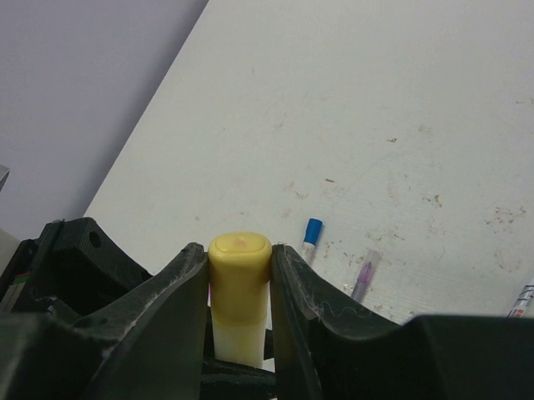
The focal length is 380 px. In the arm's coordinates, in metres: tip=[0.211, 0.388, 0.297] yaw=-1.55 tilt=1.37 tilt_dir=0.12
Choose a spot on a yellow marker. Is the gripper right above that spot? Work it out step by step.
Yellow marker: pixel (239, 249)
Where the gripper would land: (238, 251)
Offset right in the image ≈ 0.007 m
Offset up in the image ≈ -0.005 m
Image right, in the arm's axes = (cos(yaw), sin(yaw)) = (cos(-1.55), sin(-1.55)) = (0.021, -1.000)
Image up, in the arm's axes = (-sin(yaw), cos(yaw)) = (1.000, 0.021)
Move = offset right × image right + offset up × image up = 0.007 × (0.021, -1.000) + (-0.005) × (1.000, 0.021) = (-0.005, -0.007) m
Target = tip + move = (0.211, 0.388) + (-0.005, -0.007) = (0.206, 0.381) m
Distance to move = √((-0.005)² + (-0.007)²) = 0.009 m
Lined up (within 0.02 m)? 0.009 < 0.02, so yes
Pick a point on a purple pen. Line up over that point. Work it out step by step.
Purple pen: pixel (371, 260)
Where the gripper would land: (238, 251)
Offset right in the image ≈ 0.023 m
Offset up in the image ≈ 0.083 m (measured in the arm's xy plane; from this camera angle, the point appears below the landing spot)
Image right, in the arm's axes = (cos(yaw), sin(yaw)) = (cos(-1.55), sin(-1.55)) = (0.021, -1.000)
Image up, in the arm's axes = (-sin(yaw), cos(yaw)) = (1.000, 0.021)
Move = offset right × image right + offset up × image up = 0.023 × (0.021, -1.000) + 0.083 × (1.000, 0.021) = (0.083, -0.021) m
Target = tip + move = (0.211, 0.388) + (0.083, -0.021) = (0.294, 0.367) m
Distance to move = √(0.083² + (-0.021)²) = 0.086 m
Lined up before moving (within 0.02 m)? 0.086 ≥ 0.02, so no
